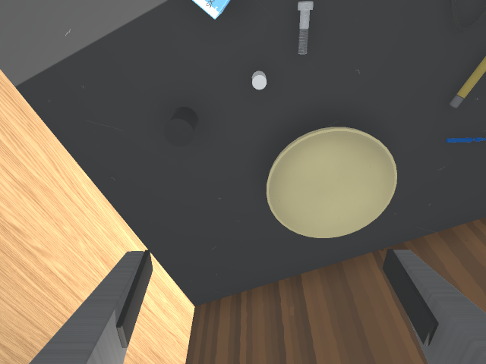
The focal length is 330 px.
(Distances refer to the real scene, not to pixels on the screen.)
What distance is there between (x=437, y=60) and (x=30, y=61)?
462mm

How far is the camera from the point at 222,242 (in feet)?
1.674

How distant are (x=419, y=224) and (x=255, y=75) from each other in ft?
1.097

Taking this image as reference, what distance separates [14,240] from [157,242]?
1.553m

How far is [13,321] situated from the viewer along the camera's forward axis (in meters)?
2.000

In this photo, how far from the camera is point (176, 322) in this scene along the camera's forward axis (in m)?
1.983

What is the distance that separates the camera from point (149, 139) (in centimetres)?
42.1

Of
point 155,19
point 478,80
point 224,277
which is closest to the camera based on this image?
point 155,19

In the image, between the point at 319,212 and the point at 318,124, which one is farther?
the point at 319,212

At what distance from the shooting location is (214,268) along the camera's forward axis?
540mm

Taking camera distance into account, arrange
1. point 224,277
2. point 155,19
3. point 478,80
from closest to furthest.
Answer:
point 155,19 → point 478,80 → point 224,277

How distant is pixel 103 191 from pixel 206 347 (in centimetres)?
29.8

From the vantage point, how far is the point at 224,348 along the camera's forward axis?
0.512 m

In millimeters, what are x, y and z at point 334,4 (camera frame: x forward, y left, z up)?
(339, -96, 186)

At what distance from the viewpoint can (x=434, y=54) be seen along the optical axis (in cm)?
36.3

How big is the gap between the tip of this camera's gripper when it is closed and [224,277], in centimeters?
45.6

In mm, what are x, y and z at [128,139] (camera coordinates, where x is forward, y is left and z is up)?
(421, 148, 56)

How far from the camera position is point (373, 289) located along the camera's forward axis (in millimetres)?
481

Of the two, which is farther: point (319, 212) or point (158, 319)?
point (158, 319)

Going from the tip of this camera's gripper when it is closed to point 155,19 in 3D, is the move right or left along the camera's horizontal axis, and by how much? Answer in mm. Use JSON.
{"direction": "left", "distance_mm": 102}

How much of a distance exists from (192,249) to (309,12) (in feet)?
1.207

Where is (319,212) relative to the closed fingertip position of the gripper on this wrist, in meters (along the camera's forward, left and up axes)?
(0.343, -0.099, -0.015)

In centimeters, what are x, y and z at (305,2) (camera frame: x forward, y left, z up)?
(32.5, -6.3, 18.0)

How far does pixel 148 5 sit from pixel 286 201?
0.286 m

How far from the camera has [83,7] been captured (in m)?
0.344

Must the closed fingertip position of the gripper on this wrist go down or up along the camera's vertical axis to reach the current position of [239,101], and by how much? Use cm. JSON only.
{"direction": "up", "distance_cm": 12.5}

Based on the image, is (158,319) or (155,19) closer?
(155,19)
